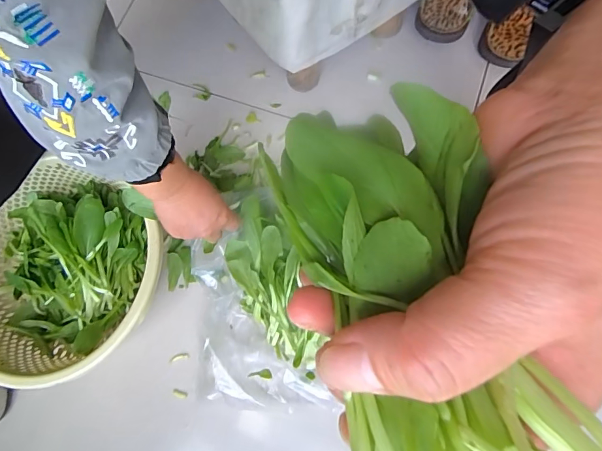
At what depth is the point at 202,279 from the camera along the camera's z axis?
572 millimetres

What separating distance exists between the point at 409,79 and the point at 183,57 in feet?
1.22

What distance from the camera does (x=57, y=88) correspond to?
258 mm

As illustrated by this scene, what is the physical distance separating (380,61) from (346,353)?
24.94 inches

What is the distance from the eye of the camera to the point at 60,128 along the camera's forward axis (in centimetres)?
29.0

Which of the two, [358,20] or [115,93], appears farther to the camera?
[358,20]

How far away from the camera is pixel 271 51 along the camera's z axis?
531 mm

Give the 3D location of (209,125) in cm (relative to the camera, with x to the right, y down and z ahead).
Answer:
(-14.4, -15.8, 63.5)

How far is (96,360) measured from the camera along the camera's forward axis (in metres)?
0.46

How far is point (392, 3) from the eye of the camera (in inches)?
20.89

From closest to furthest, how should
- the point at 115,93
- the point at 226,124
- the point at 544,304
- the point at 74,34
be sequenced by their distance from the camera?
the point at 544,304
the point at 74,34
the point at 115,93
the point at 226,124

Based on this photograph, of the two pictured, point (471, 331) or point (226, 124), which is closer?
point (471, 331)

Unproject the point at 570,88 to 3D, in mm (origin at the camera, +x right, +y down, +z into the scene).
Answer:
(76, -40, 126)

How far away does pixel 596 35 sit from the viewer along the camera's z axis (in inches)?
5.19

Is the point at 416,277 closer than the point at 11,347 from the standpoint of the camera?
Yes

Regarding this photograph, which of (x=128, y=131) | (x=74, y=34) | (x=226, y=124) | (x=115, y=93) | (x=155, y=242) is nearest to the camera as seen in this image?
(x=74, y=34)

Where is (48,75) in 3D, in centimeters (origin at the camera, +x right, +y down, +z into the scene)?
(-16.6, -9.8, 24.8)

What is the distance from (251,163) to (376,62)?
0.26 meters

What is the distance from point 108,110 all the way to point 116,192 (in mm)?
306

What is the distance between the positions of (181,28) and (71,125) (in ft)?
1.54

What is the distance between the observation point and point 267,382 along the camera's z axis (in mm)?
534

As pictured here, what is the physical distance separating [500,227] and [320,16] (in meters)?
0.45

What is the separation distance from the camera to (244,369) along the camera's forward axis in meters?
0.53
